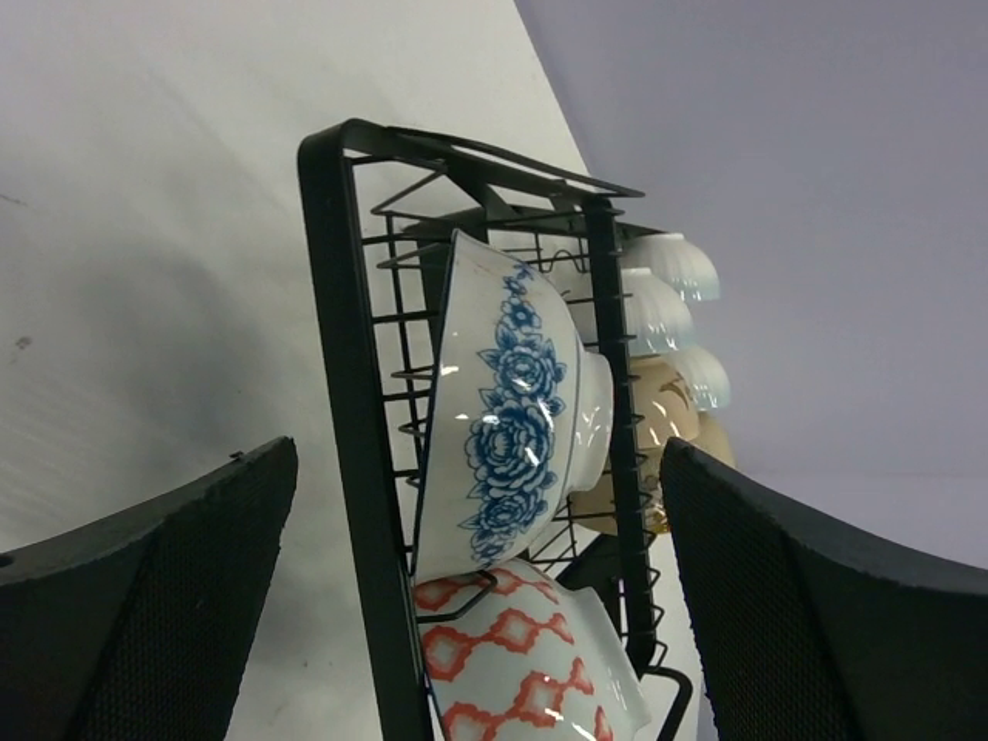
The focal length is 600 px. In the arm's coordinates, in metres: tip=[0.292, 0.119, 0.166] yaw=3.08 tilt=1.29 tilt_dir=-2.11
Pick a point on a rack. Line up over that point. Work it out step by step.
Rack: at (362, 366)
Spot straight below the gripper: (433, 474)
Offset right in the image ≈ -0.001 m
Offset up in the image ≈ 0.031 m
Image right, in the arm's axes = (cos(yaw), sin(yaw)) = (cos(3.08), sin(3.08)) = (-0.998, 0.062)
Image up, in the arm's axes = (-sin(yaw), cos(yaw)) = (-0.062, -0.998)
Move = offset right × image right + offset up × image up = -0.001 × (-0.998, 0.062) + 0.031 × (-0.062, -0.998) = (-0.001, -0.031) m
Goal = tip + move = (0.292, 0.119) + (-0.001, -0.031) = (0.291, 0.088) m
Length of the move = √((-0.001)² + (-0.031)²) = 0.031 m
Lined up to begin with (within 0.02 m)? 0.031 ≥ 0.02, so no
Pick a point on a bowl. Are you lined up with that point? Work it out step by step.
Bowl: at (519, 397)
Spot straight below the gripper: (433, 474)
Offset right in the image ≈ 0.015 m
Offset up in the image ≈ 0.021 m
Image right, in the arm's axes = (cos(yaw), sin(yaw)) = (cos(3.08), sin(3.08)) = (-0.998, 0.062)
Image up, in the arm's axes = (-sin(yaw), cos(yaw)) = (-0.062, -0.998)
Move = offset right × image right + offset up × image up = 0.015 × (-0.998, 0.062) + 0.021 × (-0.062, -0.998) = (-0.016, -0.020) m
Goal = tip + move = (0.292, 0.119) + (-0.016, -0.020) = (0.276, 0.099) m
Length of the move = √((-0.016)² + (-0.020)²) = 0.026 m
Lined up (within 0.02 m)? 0.026 ≥ 0.02, so no
